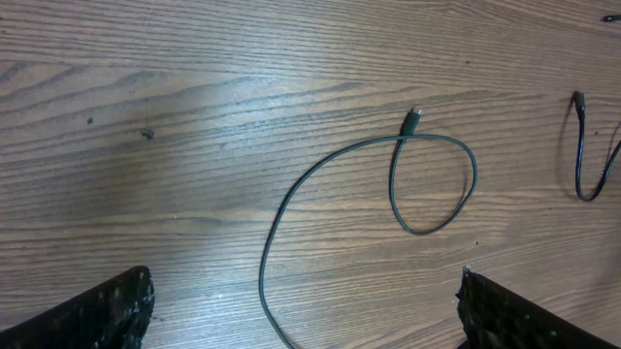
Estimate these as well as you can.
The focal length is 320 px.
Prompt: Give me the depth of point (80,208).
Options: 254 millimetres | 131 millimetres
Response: 254 millimetres

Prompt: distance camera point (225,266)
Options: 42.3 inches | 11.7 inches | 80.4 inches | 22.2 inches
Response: 11.7 inches

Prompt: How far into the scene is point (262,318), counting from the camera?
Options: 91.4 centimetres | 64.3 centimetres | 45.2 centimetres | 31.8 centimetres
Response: 31.8 centimetres

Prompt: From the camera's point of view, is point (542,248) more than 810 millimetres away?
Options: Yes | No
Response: No

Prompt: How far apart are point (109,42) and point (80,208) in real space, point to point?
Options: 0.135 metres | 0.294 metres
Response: 0.135 metres

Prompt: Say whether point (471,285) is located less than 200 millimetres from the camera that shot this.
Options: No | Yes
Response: Yes

